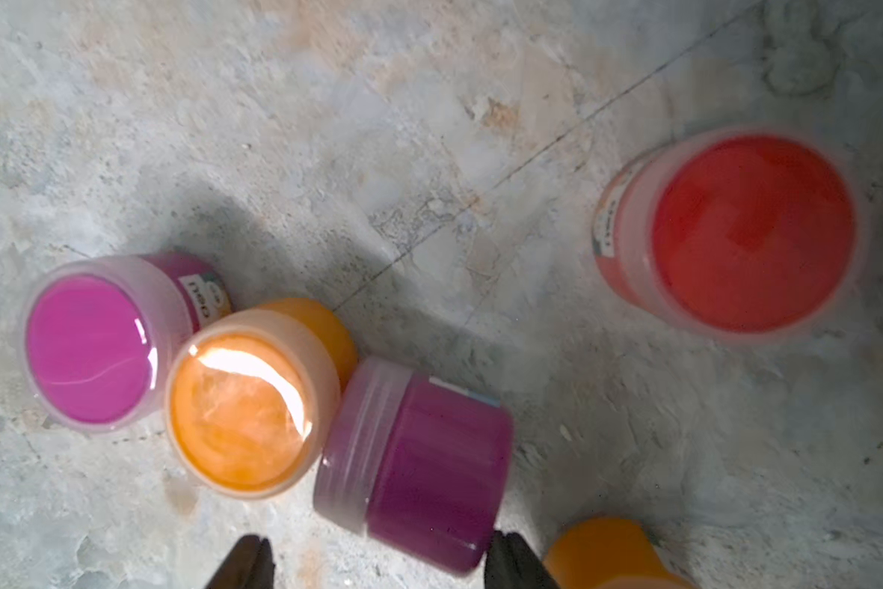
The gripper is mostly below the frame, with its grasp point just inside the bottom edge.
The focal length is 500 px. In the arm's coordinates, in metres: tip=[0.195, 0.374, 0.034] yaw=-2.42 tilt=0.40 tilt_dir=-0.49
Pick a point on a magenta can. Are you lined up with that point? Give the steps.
Magenta can: pixel (416, 465)
Going straight down, the gripper lands at: (372, 553)
Gap right in the picture ≈ 0.008 m
Gap up in the picture ≈ 0.017 m
Picture right, in the arm's axes = (cos(yaw), sin(yaw)) = (cos(-2.42), sin(-2.42)) = (-0.751, -0.661)
Picture up, in the arm's axes = (-sin(yaw), cos(yaw)) = (0.661, -0.751)
Move = gap right · picture right + gap up · picture up = 0.008 · (-0.751, -0.661) + 0.017 · (0.661, -0.751) = (0.005, -0.018) m
Goal = tip + move = (0.195, 0.374) + (0.005, -0.018) = (0.200, 0.356) m
Length of the move = √(0.005² + (-0.018)²) = 0.019 m
Lined up (within 0.02 m)? 0.019 < 0.02, so yes
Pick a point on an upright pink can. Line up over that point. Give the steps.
Upright pink can: pixel (94, 349)
Going straight down, the gripper lands at: (372, 553)
Gap right in the picture ≈ -0.057 m
Gap up in the picture ≈ 0.035 m
Picture right, in the arm's axes = (cos(yaw), sin(yaw)) = (cos(-2.42), sin(-2.42)) = (-0.751, -0.661)
Picture up, in the arm's axes = (-sin(yaw), cos(yaw)) = (0.661, -0.751)
Move = gap right · picture right + gap up · picture up = -0.057 · (-0.751, -0.661) + 0.035 · (0.661, -0.751) = (0.066, 0.011) m
Goal = tip + move = (0.195, 0.374) + (0.066, 0.011) = (0.261, 0.385) m
Length of the move = √(0.066² + 0.011²) = 0.067 m
Lined up already (within 0.02 m)? 0.067 ≥ 0.02, so no
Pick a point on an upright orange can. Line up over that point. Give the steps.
Upright orange can: pixel (241, 414)
Going straight down, the gripper lands at: (372, 553)
Gap right in the picture ≈ -0.025 m
Gap up in the picture ≈ 0.025 m
Picture right, in the arm's axes = (cos(yaw), sin(yaw)) = (cos(-2.42), sin(-2.42)) = (-0.751, -0.661)
Picture up, in the arm's axes = (-sin(yaw), cos(yaw)) = (0.661, -0.751)
Move = gap right · picture right + gap up · picture up = -0.025 · (-0.751, -0.661) + 0.025 · (0.661, -0.751) = (0.035, -0.002) m
Goal = tip + move = (0.195, 0.374) + (0.035, -0.002) = (0.230, 0.372) m
Length of the move = √(0.035² + (-0.002)²) = 0.035 m
Lined up already (within 0.02 m)? 0.035 ≥ 0.02, so no
